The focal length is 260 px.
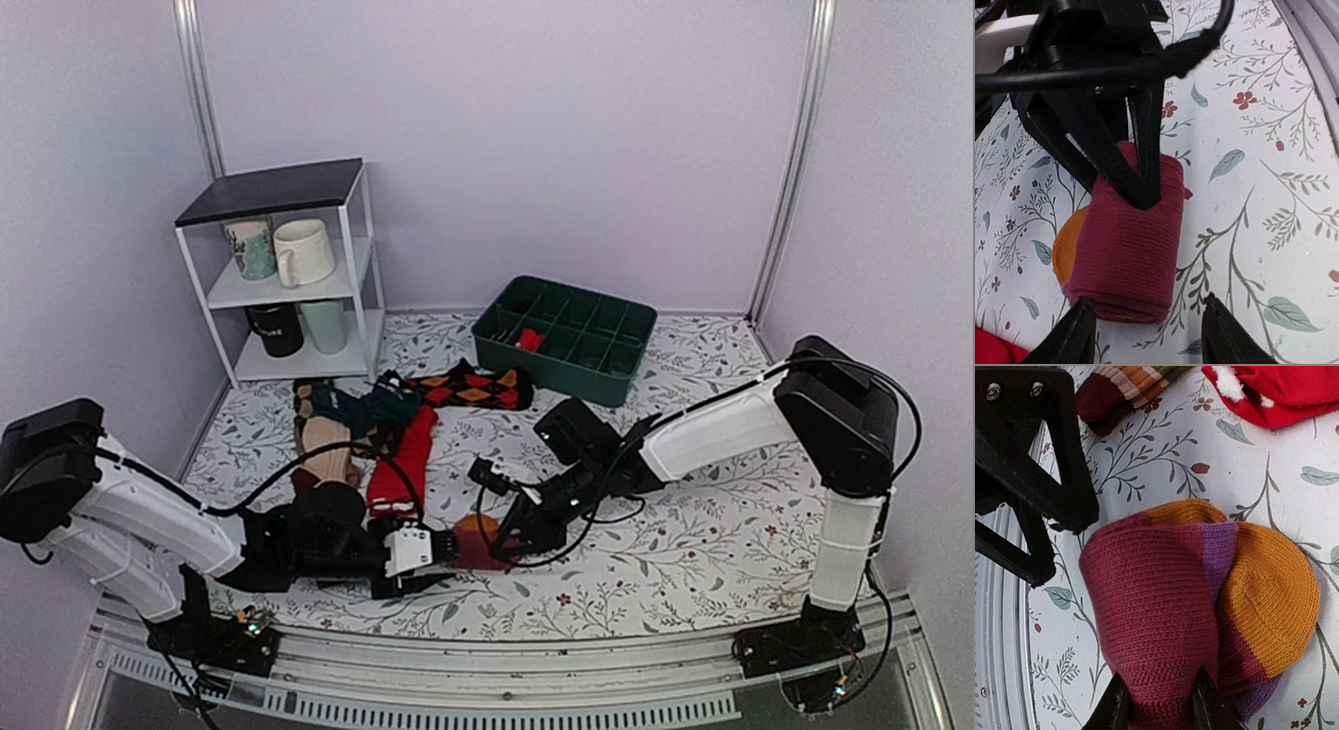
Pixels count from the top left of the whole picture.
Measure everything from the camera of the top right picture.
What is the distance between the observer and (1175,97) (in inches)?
8.22

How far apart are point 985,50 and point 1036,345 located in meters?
0.189

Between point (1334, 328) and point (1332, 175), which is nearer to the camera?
point (1334, 328)

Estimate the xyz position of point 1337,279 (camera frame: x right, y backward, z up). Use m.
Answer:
(0.094, -0.106, -0.051)

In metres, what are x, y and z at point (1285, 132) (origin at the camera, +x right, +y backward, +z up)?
(0.086, -0.156, 0.032)

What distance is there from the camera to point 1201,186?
0.162 m

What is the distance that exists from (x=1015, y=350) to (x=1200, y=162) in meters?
0.192

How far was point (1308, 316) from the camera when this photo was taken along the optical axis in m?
0.104

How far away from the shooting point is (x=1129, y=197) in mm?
122

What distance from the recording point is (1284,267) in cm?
12.1

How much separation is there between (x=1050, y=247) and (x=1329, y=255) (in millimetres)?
188

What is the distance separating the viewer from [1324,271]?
0.365 ft

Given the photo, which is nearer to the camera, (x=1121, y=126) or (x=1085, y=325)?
(x=1085, y=325)

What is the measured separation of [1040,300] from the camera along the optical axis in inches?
6.47

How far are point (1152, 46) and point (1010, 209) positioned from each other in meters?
0.201

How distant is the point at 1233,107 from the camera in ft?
0.596

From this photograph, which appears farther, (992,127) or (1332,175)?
(992,127)
